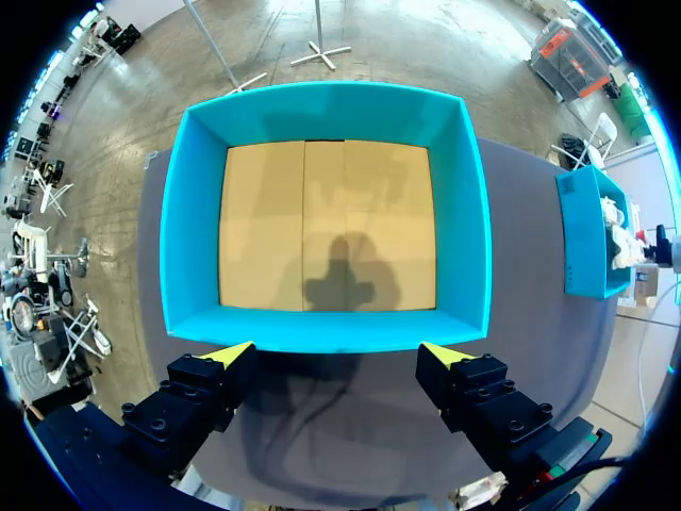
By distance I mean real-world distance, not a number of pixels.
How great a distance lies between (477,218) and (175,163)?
1.202 feet

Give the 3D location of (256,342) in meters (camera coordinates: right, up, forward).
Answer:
(-0.082, -0.081, 0.204)

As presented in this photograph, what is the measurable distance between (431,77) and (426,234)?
159.5 cm

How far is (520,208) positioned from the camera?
0.345m

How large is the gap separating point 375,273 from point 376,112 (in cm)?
23.6

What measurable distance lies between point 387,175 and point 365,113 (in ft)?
0.357

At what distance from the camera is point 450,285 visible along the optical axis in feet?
0.953

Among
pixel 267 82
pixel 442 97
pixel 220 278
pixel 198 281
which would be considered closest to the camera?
pixel 442 97

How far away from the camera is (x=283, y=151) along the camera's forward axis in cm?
33.6

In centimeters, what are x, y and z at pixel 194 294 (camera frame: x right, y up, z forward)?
(-19.9, -4.6, 26.3)

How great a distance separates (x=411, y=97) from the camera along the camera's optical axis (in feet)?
0.706

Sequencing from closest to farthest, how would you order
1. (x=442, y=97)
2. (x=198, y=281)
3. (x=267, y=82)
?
(x=442, y=97)
(x=198, y=281)
(x=267, y=82)

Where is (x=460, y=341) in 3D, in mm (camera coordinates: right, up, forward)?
(128, -85, 202)

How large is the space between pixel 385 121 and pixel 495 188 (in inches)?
9.96

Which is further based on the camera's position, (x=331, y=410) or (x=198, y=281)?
(x=331, y=410)

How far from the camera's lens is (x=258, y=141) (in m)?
0.326

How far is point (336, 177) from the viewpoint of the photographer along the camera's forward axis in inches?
13.26

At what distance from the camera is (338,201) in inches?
13.27

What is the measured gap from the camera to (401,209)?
33.7 cm

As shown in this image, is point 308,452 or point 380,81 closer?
point 308,452

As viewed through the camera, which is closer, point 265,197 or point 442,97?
point 442,97

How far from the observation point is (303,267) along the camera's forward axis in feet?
1.104

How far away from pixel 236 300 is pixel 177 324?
12.4 centimetres
